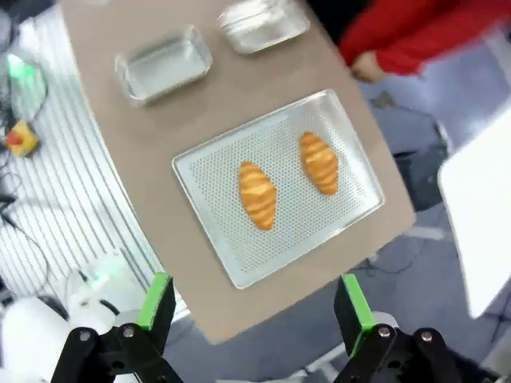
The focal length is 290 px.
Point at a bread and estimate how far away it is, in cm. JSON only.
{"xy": [258, 191], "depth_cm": 55.9}
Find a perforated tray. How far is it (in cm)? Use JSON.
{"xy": [309, 217], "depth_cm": 63.1}
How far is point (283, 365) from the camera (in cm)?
153.4
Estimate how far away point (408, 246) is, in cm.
170.9
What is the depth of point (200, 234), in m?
0.584
